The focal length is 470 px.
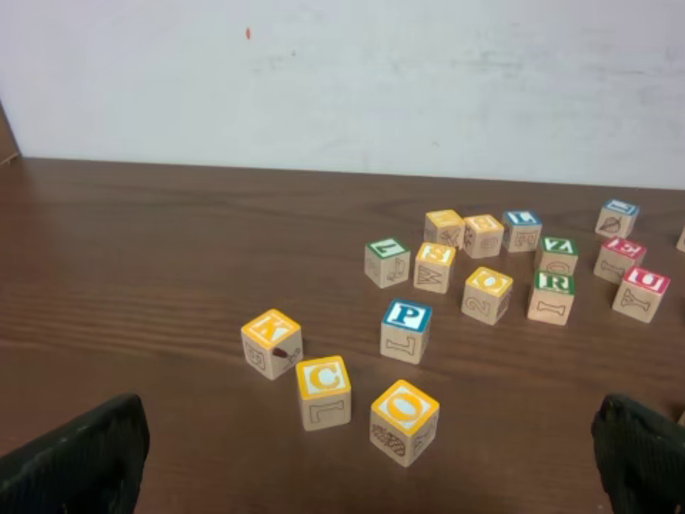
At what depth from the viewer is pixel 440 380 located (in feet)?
1.034

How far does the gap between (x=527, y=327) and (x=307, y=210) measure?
0.275 metres

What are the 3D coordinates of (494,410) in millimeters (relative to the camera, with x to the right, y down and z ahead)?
(98, 99, 293)

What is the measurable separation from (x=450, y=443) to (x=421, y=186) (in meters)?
0.369

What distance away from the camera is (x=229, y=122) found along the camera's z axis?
24.05 inches

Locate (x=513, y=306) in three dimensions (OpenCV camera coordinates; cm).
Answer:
(14.3, 4.1, 38.1)

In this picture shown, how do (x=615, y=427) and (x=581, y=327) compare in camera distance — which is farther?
(x=581, y=327)

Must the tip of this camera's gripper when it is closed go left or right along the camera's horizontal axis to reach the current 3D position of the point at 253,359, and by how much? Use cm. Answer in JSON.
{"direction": "left", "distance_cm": 6.5}

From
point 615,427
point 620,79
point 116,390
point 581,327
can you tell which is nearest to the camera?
point 615,427

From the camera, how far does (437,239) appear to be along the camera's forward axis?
0.440m

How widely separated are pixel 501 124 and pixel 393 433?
0.438 m

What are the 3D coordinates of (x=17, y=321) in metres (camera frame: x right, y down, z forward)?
(-0.254, 0.051, 0.375)

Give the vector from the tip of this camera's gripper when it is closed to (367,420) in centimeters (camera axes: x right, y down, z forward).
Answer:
(1.2, 6.8, 19.4)

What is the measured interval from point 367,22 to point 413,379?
0.408 metres

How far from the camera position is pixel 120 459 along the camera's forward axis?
0.088m

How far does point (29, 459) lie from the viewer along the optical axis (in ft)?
0.224

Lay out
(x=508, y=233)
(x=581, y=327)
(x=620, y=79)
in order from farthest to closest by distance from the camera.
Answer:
(x=620, y=79) → (x=508, y=233) → (x=581, y=327)

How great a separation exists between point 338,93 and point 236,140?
15.3cm

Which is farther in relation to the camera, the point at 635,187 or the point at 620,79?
the point at 635,187

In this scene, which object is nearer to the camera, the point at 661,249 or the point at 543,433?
the point at 543,433

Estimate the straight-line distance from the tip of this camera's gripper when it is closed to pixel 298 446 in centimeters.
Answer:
19.9

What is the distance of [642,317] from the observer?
35.9cm

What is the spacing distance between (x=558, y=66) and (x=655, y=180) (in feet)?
0.670

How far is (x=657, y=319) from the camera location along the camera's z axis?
0.364m

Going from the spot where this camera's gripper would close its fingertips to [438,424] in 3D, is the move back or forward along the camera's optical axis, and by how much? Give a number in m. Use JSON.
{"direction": "forward", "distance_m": 0.190}

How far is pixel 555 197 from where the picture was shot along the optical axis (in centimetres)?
55.5

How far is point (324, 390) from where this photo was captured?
271mm
